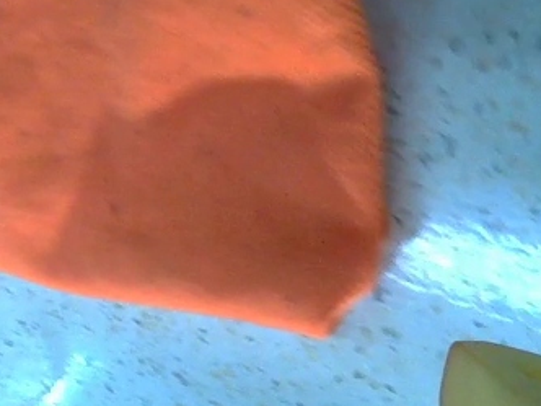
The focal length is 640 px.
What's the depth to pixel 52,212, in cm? I'd say 17.1 cm.
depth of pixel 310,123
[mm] I'd say 129 mm.
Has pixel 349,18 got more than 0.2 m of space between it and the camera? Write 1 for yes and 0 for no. 0
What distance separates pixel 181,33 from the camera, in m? About 0.130 m.
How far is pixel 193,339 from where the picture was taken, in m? The depth is 0.189 m.
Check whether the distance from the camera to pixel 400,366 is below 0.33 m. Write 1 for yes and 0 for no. 1
